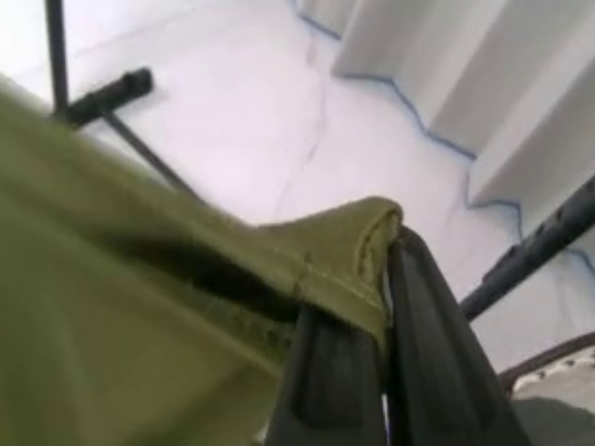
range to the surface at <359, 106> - 1.40 meters
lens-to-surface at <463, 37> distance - 1.24 meters
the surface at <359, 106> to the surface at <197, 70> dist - 0.36 meters
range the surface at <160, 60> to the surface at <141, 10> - 0.15 meters
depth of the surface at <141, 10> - 1.37 meters
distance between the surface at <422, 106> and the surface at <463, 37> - 0.19 meters
